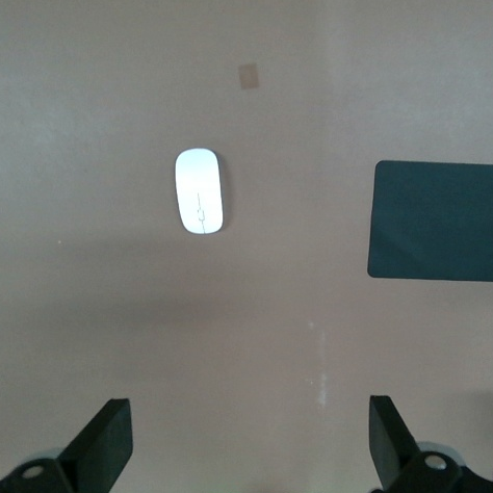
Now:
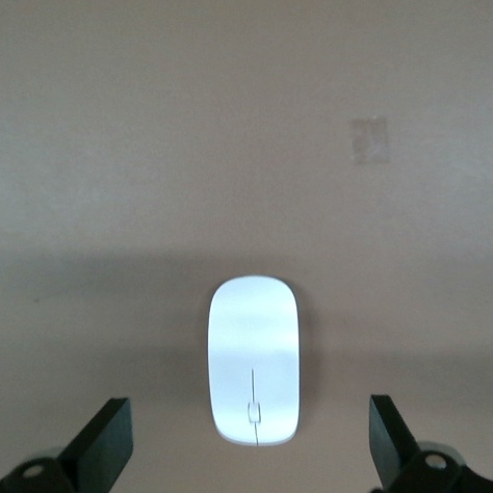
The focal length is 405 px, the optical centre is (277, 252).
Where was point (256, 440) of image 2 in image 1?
[204, 230]
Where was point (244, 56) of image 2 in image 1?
[183, 33]
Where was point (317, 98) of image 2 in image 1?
[221, 54]
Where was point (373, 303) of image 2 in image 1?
[257, 159]
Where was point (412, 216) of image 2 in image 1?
[272, 113]
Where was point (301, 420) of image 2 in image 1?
[225, 222]
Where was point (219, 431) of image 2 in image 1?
[186, 228]
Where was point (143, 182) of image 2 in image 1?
[135, 102]
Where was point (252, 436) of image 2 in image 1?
[201, 228]
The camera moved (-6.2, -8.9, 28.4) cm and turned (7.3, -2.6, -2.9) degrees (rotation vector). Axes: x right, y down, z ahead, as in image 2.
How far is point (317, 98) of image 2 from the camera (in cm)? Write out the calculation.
Match in image 1: (221, 54)
Lens distortion: small
With the camera's turn undone = (221, 54) rotated by (-7.3, 2.6, 2.9) degrees = (250, 113)
Parallax in x = 250 − 317 = -67 px
Pixels from centre = 250 − 277 = -27 px
Depth = (focal length × move right − pixels from centre × move ahead) / parallax = (405 × (-6.2) − (-27) × 28.4) / (-67) = (-2511 − (-766.8)) / (-67) = -1744.2 / (-67) = 26.0 cm
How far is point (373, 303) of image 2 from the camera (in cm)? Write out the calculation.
Match in image 1: (257, 159)
Lens distortion: small
With the camera's turn undone = (257, 159) rotated by (-7.3, 2.6, 2.9) degrees = (279, 212)
Parallax in x = 279 − 373 = -94 px
Pixels from centre = 279 − 277 = 2 px
Depth = (focal length × move right − pixels from centre × move ahead) / parallax = (405 × (-6.2) − 2 × 28.4) / (-94) = (-2511 − 56.8) / (-94) = -2567.8 / (-94) = 27.3 cm
